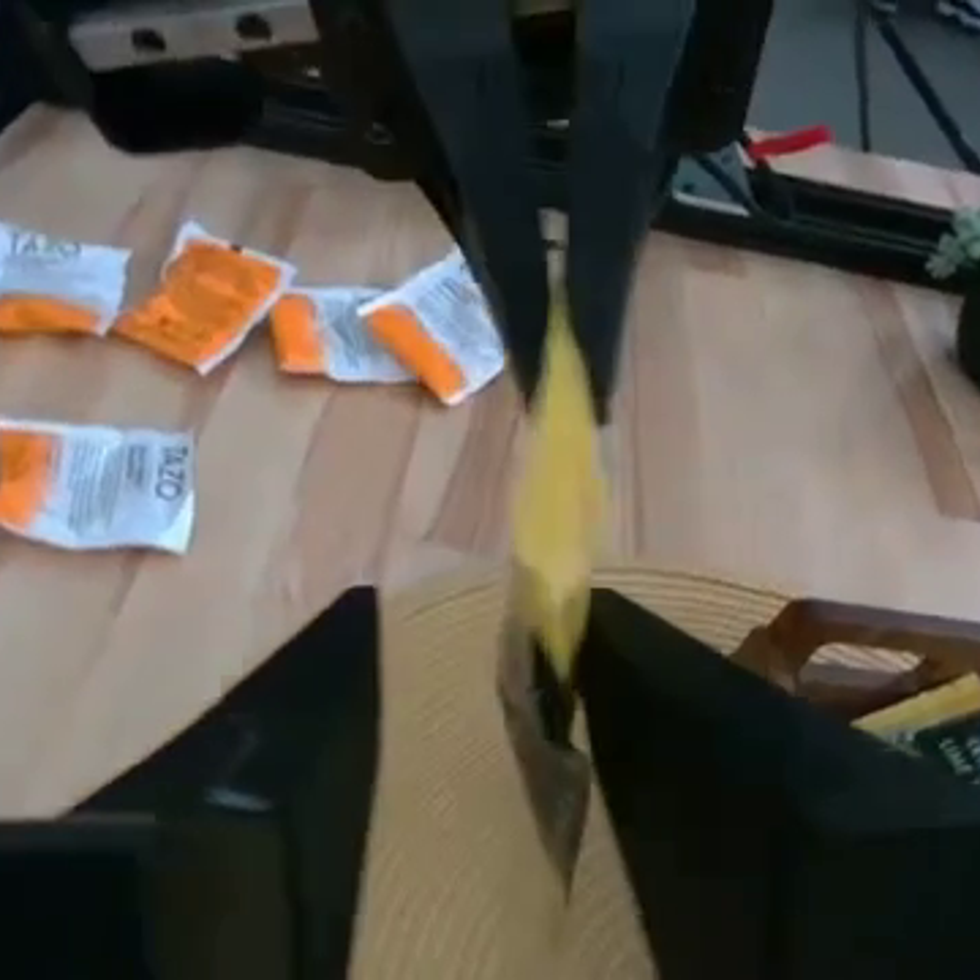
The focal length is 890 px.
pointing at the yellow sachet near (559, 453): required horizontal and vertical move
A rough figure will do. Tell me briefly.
Slide 1 centimetre right and 2 centimetres up.

